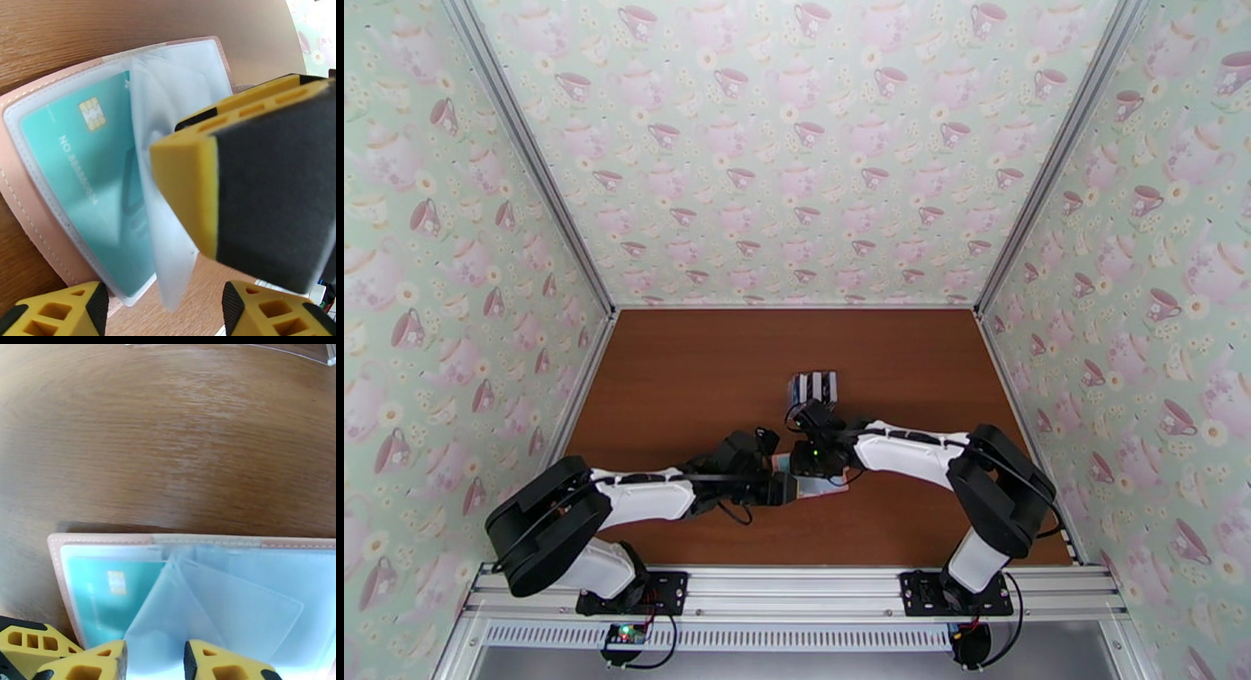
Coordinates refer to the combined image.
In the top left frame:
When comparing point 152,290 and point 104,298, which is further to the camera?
point 152,290

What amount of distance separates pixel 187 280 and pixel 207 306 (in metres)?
0.04

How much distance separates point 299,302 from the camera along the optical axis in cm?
6.0

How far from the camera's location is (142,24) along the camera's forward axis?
0.350ft

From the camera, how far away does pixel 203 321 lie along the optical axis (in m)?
0.15

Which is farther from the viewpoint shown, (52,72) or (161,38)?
(161,38)

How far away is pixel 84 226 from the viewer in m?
0.08

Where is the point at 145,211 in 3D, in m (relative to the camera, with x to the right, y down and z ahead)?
(-0.010, 0.020, 0.103)

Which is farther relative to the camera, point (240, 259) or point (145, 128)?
point (145, 128)

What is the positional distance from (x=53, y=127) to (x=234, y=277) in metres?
0.17

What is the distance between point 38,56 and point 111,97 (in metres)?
0.04

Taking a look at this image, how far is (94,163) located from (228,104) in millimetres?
57

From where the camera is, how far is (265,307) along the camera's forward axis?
68 mm

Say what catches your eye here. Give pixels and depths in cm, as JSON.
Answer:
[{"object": "raised sleeve leaf", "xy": [170, 265], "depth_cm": 11.2}]

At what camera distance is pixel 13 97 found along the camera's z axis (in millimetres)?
65

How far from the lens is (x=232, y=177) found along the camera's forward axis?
0.162 feet

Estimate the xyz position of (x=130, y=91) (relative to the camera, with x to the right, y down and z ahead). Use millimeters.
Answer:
(-16, -33, 97)

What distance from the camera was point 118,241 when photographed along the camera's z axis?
9.3cm
